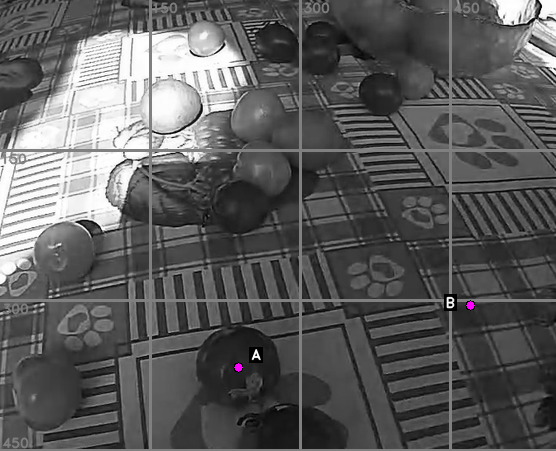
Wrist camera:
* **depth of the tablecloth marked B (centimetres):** 16.1
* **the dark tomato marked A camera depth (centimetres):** 12.5
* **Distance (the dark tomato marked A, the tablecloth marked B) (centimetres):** 8.3
